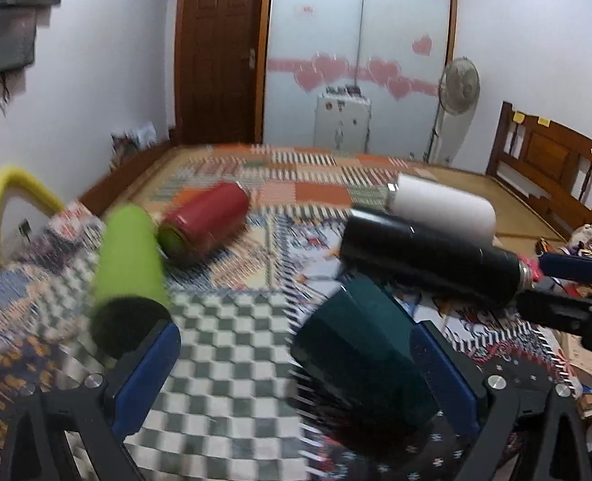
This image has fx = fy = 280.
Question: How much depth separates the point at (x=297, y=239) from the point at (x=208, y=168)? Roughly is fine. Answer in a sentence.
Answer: It's 72 cm farther away.

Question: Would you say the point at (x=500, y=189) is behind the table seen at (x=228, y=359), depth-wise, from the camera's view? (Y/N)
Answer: Y

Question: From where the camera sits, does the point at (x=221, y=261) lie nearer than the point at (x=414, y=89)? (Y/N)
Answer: Y

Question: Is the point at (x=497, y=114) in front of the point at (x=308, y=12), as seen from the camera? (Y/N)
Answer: Y

